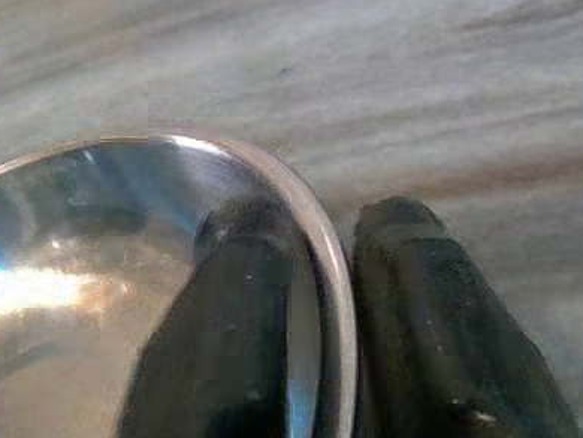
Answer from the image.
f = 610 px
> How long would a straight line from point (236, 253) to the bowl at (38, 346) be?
roughly 10.4 cm
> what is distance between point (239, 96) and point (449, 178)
roughly 8.5 cm
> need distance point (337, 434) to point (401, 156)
roughly 8.1 cm
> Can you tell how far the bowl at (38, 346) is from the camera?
roughly 15.9 cm
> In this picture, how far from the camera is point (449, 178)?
roughly 13.0 cm
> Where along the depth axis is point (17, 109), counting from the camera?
roughly 26.2 cm
